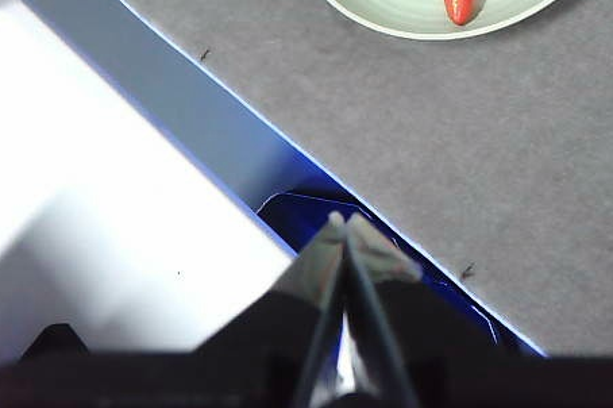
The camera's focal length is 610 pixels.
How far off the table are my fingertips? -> 8.2 inches.
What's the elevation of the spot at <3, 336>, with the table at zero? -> 0.0 inches.
